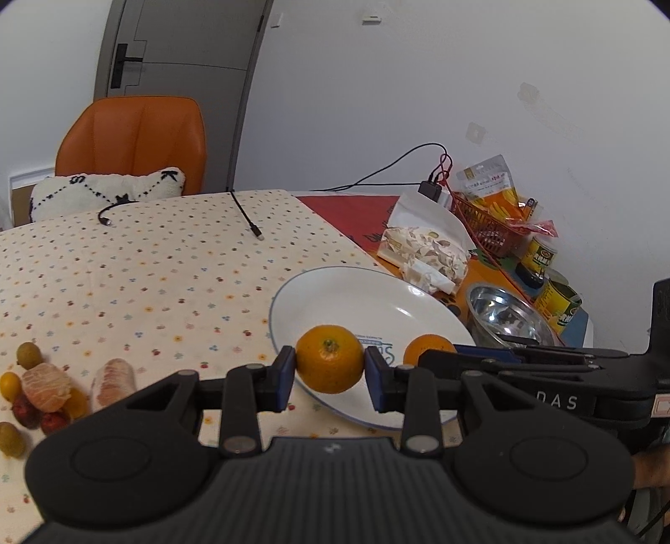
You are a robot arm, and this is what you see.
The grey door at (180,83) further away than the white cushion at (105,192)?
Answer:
Yes
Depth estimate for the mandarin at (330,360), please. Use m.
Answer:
0.147 metres
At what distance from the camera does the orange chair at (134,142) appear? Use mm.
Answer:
707 millimetres
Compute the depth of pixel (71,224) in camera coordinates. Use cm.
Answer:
34.4 centimetres
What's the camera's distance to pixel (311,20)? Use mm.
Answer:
1064 millimetres
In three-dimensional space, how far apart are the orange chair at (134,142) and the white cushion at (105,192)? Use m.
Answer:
0.190 metres
